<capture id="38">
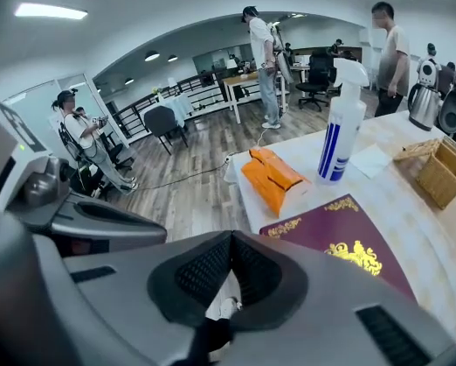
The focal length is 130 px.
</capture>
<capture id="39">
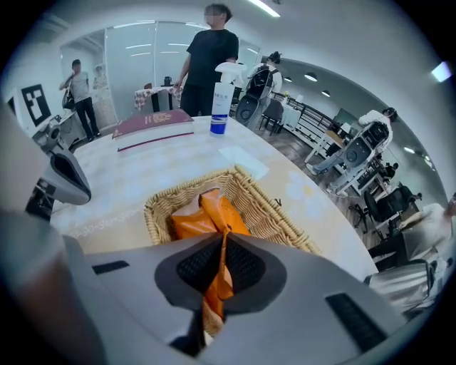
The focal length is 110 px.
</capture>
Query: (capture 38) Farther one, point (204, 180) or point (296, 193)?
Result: Point (204, 180)
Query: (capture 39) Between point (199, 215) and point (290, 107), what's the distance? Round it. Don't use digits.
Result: Three hundred two centimetres
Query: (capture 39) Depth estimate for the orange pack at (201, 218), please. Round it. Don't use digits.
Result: Twelve centimetres
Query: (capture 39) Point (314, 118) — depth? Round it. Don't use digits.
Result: Two hundred thirty-three centimetres
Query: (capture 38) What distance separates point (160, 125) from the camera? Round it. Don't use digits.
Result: One hundred sixty-six centimetres
